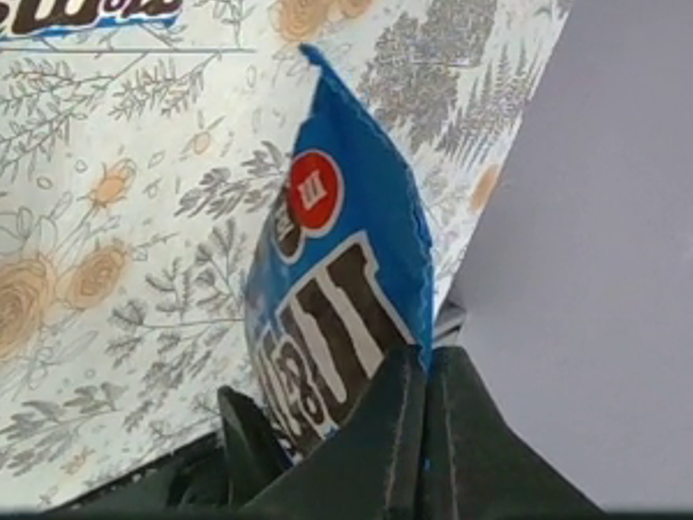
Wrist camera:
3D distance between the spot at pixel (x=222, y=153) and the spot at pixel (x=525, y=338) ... 51.0 centimetres
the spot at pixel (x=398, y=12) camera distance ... 48.5 centimetres
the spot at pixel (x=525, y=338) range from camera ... 86.2 centimetres
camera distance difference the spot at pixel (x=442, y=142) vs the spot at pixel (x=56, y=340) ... 24.7 centimetres
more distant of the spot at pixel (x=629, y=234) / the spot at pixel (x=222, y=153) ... the spot at pixel (x=629, y=234)
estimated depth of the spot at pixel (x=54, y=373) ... 38.3 centimetres
